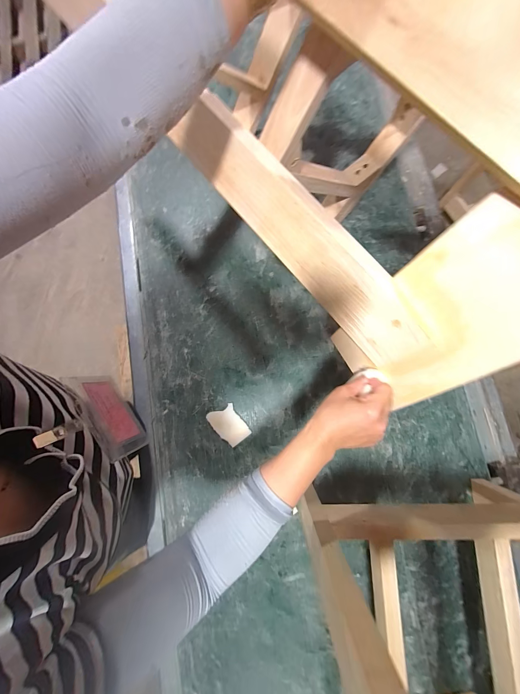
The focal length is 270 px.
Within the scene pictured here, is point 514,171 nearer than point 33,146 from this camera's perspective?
No

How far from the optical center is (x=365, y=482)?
0.677 meters

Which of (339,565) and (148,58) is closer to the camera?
(148,58)

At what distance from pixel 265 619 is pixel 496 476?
0.672 metres

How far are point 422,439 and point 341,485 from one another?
0.779 ft

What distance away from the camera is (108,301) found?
1587 millimetres

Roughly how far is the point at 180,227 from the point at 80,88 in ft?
2.013

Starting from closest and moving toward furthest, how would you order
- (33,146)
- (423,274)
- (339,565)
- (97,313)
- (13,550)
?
(13,550)
(33,146)
(423,274)
(339,565)
(97,313)

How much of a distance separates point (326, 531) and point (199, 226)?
0.804 metres

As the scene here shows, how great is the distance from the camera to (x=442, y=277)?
275 mm

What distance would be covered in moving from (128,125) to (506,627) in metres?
0.838

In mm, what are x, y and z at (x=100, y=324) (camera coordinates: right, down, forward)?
(-934, -132, 1566)

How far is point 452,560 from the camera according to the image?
24.81 inches

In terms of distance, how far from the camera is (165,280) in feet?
2.505

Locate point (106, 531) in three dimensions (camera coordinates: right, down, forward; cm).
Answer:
(-13.8, 16.6, 24.0)

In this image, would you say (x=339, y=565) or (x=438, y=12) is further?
(x=339, y=565)

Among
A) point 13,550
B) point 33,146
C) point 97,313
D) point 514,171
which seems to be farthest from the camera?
point 97,313

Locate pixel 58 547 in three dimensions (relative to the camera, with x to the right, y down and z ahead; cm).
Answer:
(-14.1, 14.1, 18.7)

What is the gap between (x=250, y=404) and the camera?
0.699 m

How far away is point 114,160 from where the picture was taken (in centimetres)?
23.1

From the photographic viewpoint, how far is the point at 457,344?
27.3cm

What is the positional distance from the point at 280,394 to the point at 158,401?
32.2 centimetres

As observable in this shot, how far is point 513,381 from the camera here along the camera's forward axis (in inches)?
57.54
